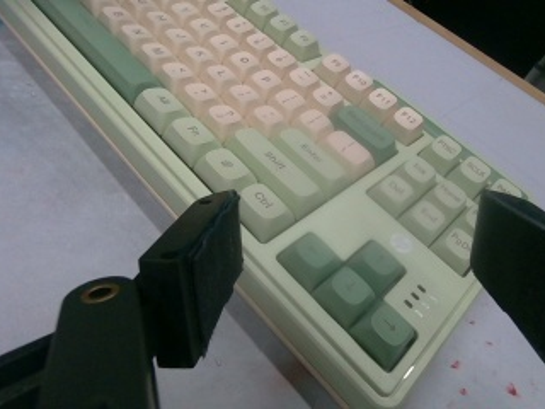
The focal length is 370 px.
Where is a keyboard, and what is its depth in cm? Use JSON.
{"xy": [229, 106], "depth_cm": 17.8}
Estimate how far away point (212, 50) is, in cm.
20.8
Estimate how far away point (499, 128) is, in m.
0.320
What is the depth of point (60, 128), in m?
0.175
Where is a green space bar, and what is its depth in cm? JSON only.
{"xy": [126, 74], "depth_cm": 17.3}
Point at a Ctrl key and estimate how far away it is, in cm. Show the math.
Pixel: (266, 217)
Edges: (243, 189), (279, 232)
Apparent size = √((279 - 243)² + (232 - 189)²) = 56 px
Actual size ≈ 2.3 cm
Distance = focal length × actual size / apparent size = 370 × 2.3 / 56 = 15.2 cm
